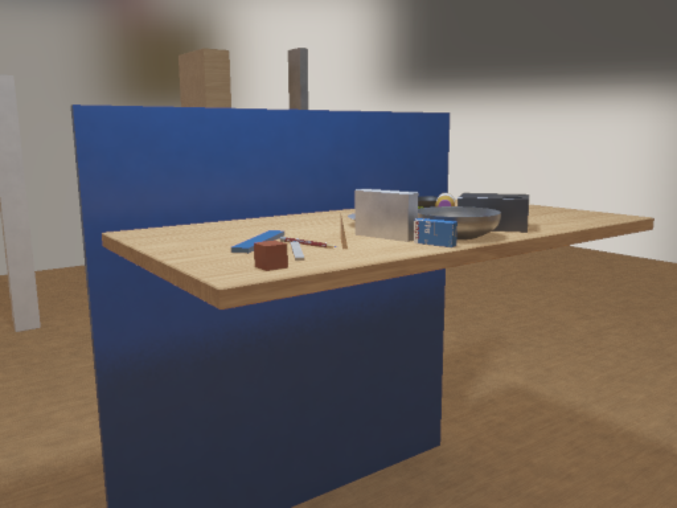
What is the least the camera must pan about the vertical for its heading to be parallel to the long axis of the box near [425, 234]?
Around 53°.
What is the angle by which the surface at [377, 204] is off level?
Around 90°.
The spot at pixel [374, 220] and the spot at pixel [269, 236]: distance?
Around 21 centimeters.
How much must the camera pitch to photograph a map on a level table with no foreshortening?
Around 79°.
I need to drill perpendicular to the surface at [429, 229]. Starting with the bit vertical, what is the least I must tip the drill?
Around 90°.
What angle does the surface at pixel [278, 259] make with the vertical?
Around 0°.
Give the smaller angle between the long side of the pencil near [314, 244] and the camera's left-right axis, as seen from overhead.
Around 40°.
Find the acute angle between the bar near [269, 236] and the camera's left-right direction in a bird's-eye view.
Around 76°.
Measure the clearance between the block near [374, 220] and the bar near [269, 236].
Around 14 centimeters.
